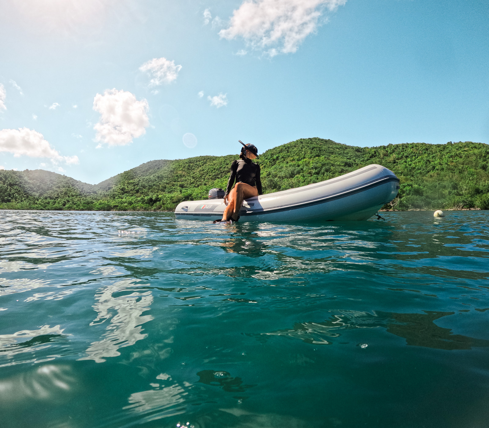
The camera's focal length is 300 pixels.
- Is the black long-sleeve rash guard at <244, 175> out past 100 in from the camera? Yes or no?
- Yes.
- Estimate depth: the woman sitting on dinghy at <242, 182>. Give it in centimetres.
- 452.8 cm.
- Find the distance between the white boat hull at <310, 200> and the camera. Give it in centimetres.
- 419.7 cm.
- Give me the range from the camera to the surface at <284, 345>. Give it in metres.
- 1.368 m.
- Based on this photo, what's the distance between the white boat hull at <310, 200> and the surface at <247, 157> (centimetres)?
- 112.2 cm.
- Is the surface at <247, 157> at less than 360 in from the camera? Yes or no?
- Yes.
